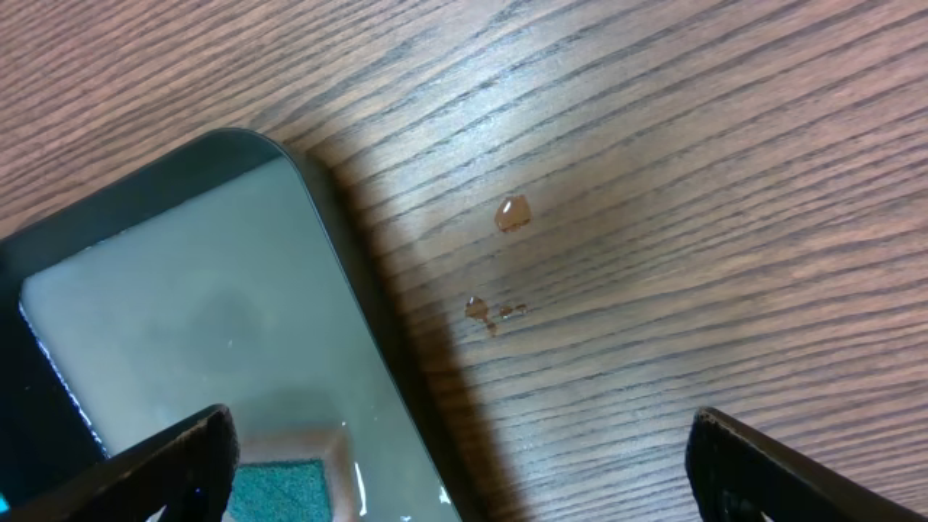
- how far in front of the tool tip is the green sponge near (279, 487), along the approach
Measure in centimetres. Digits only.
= 6.4
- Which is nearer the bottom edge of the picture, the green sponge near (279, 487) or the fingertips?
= the green sponge near (279, 487)
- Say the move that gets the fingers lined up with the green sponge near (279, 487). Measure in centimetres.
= left by 7.5, down by 9.5
